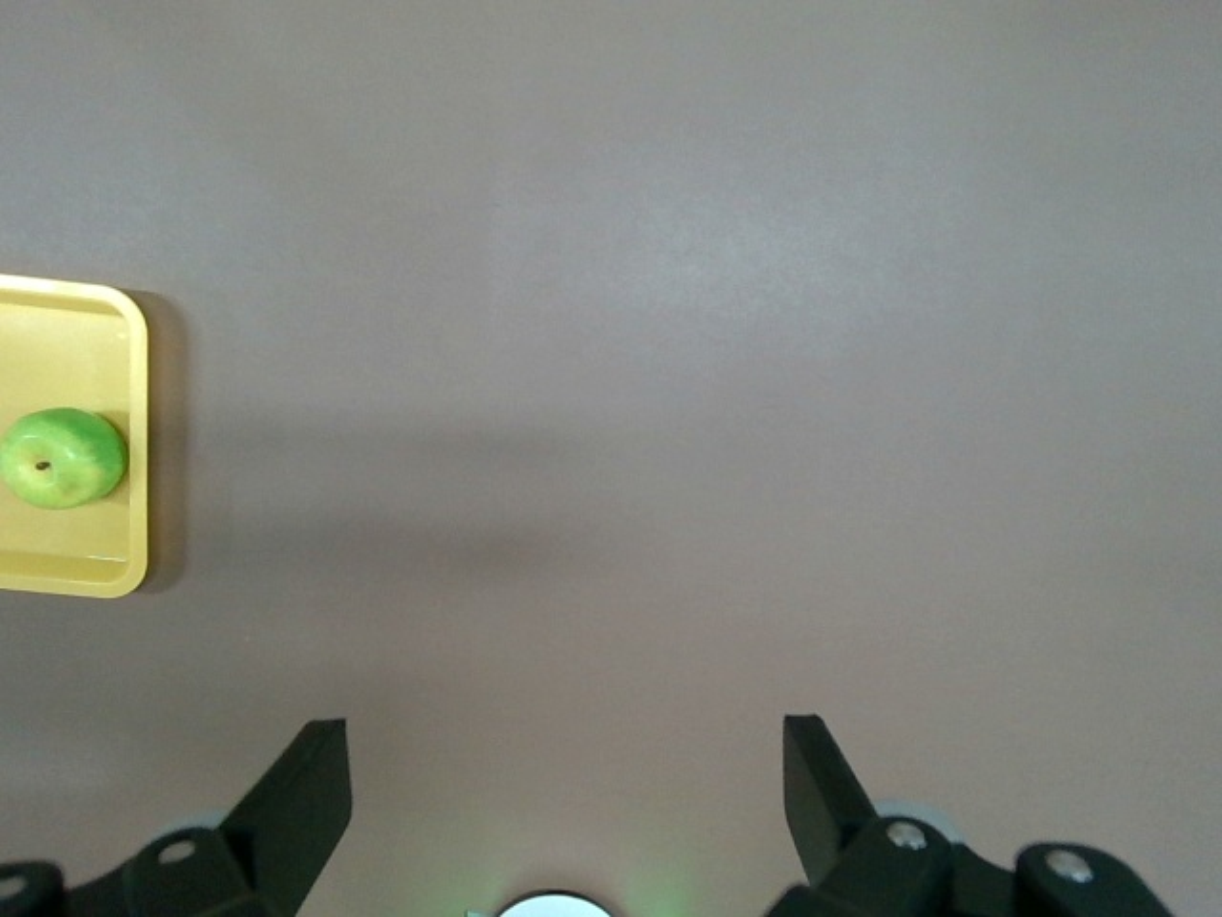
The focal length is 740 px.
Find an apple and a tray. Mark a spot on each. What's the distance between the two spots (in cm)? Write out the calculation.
Apple: pixel (62, 453), depth ≈ 57.1 cm
Tray: pixel (73, 339), depth ≈ 61.9 cm
Offset across the image ≈ 10.1 cm
Depth offset = 61.9 − 57.1 = 4.8 cm
Straight-line distance = √(offset across the image² + depth offset²) = √(10.1² + 4.8²) = 11.2 cm
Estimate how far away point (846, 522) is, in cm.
65.5
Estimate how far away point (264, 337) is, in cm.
62.3
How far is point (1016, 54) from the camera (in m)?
0.586
